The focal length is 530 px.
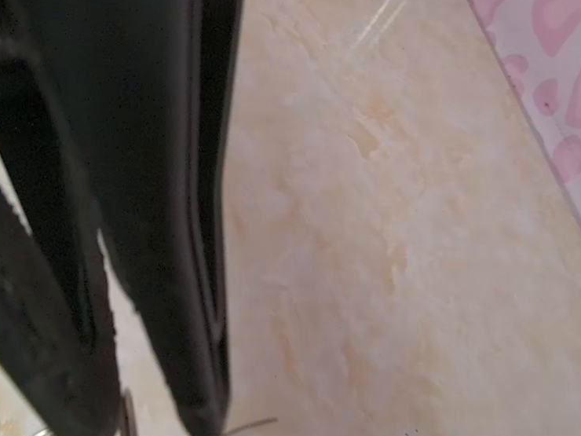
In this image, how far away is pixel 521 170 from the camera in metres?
0.625

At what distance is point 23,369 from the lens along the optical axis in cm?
6.1

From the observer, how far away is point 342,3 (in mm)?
629

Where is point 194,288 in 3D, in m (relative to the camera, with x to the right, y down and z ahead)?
(-0.012, 0.008, 0.063)

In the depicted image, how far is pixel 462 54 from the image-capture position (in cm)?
68.4

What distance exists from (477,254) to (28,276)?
0.511 m

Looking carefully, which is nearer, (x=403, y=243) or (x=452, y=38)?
(x=403, y=243)

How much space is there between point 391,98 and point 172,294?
55.1 centimetres

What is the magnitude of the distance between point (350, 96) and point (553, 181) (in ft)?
0.748

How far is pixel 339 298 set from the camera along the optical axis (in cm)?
44.2

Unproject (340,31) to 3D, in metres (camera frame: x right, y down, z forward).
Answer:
(0.045, -0.186, 0.603)

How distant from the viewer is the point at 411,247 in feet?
1.654

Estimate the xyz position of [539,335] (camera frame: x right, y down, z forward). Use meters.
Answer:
(0.197, 0.093, 0.525)

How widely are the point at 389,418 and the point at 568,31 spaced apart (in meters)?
0.468

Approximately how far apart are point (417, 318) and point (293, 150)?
0.164 meters

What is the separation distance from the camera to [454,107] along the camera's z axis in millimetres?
628

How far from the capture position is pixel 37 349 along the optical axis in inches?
2.39

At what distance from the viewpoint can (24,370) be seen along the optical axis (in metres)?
0.061
